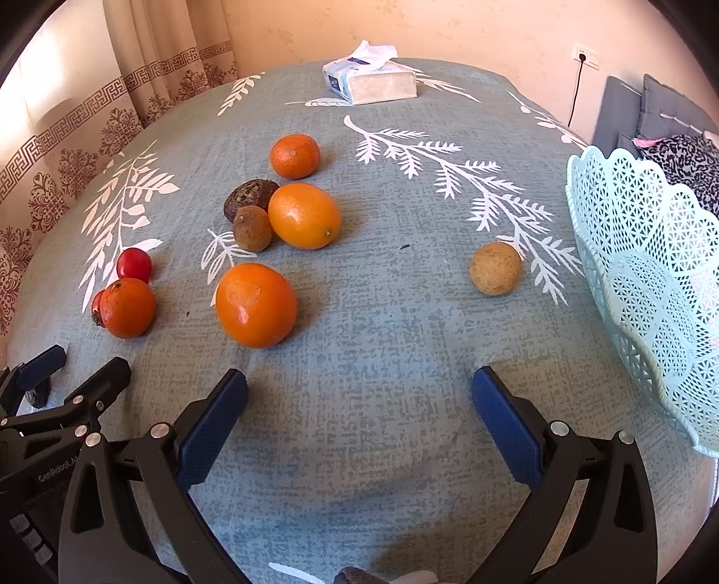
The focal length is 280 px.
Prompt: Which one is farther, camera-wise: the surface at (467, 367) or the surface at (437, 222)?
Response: surface at (437, 222)

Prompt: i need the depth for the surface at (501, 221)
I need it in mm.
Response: 159

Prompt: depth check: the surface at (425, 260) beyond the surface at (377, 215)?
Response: No

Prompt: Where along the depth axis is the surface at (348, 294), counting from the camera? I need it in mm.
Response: 138

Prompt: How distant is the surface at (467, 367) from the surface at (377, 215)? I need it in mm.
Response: 106

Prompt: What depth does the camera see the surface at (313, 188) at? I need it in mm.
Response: 146

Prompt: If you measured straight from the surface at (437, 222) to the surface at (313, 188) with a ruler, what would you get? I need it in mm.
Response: 77

